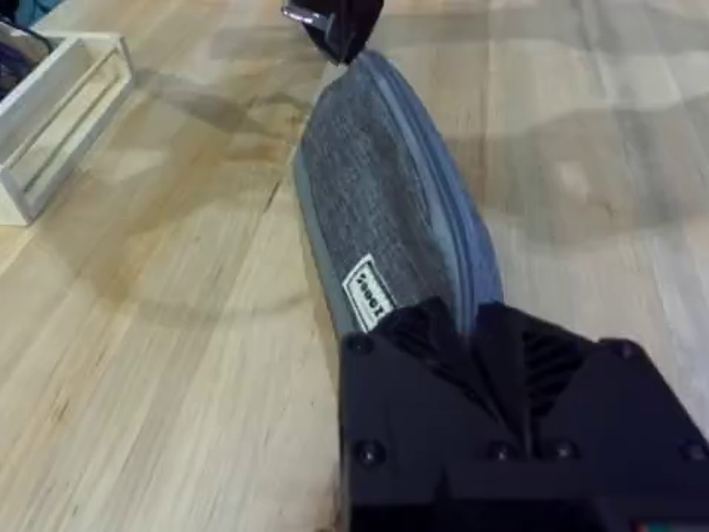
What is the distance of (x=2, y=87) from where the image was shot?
1.280 ft

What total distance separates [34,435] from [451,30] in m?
0.469

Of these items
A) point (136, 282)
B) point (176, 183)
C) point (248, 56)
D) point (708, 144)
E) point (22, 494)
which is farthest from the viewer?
point (248, 56)

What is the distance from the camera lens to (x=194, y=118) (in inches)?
16.23

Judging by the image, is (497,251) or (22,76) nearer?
(497,251)

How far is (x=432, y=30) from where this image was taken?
20.17 inches

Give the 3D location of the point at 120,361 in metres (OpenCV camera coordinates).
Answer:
(-0.117, 0.048, 0.263)

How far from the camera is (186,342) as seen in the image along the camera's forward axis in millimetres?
271

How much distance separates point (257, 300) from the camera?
28.9 centimetres

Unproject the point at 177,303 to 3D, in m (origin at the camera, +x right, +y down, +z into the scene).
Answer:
(-0.096, 0.021, 0.288)

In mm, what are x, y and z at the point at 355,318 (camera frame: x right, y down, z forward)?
(0, 22, 230)

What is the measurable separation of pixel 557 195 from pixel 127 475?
0.289 metres

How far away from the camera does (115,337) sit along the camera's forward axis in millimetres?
273

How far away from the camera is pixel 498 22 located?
52.3 centimetres

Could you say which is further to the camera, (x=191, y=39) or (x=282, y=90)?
(x=191, y=39)

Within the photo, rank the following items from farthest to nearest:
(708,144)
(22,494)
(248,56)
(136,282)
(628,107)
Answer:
(248,56)
(628,107)
(708,144)
(136,282)
(22,494)

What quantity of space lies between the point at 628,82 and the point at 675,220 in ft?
0.546

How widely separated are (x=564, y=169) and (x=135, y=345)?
0.951 feet

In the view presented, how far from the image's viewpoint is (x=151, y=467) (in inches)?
8.91

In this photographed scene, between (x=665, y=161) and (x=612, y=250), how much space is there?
10.3 centimetres

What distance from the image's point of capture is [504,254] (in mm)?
312

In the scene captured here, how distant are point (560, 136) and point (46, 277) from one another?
35.1 centimetres

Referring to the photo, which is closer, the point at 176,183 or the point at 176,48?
the point at 176,183
